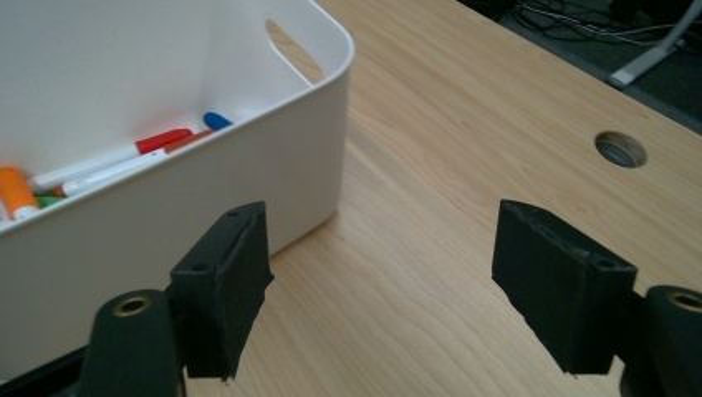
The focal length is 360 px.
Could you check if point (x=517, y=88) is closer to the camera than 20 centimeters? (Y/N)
N
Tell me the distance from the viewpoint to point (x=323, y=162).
That's 22.1 centimeters.
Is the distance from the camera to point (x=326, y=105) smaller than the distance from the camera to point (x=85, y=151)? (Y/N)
Y
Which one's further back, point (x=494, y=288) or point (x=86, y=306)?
I think point (x=494, y=288).
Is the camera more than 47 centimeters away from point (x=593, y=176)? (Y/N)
N
